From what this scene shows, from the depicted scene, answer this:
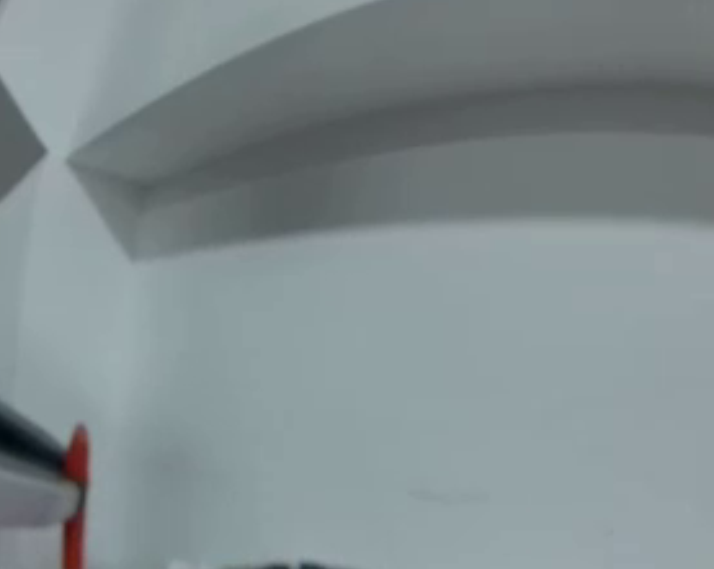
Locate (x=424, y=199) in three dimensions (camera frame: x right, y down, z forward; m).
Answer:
(0.074, -0.094, 0.443)

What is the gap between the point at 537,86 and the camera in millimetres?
407

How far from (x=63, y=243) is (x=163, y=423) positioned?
0.35 meters

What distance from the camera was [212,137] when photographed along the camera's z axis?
0.54 metres

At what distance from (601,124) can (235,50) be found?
37.3cm

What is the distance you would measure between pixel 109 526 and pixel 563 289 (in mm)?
815

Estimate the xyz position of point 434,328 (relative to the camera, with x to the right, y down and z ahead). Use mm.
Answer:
(81, 44, 407)

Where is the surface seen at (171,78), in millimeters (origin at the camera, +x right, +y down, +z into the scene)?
(-210, -258, 428)

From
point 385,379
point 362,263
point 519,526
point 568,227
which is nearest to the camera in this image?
point 519,526

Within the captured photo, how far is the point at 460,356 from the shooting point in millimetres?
390

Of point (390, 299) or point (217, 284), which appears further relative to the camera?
point (217, 284)

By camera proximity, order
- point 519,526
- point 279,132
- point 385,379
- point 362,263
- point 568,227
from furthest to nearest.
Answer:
point 279,132 > point 362,263 > point 385,379 > point 568,227 > point 519,526

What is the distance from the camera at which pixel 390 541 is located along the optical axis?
0.37m

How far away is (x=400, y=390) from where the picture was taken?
1.333 ft

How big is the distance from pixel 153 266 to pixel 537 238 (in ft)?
1.92

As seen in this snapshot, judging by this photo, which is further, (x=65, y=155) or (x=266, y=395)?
(x=65, y=155)

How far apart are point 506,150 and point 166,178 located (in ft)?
1.83

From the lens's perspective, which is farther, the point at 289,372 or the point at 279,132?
the point at 279,132

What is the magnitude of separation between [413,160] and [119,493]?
73.7 cm

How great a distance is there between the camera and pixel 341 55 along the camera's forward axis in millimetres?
385

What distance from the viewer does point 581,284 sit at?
1.172 ft

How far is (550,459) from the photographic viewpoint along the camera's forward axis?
1.083 ft

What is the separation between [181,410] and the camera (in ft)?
1.76
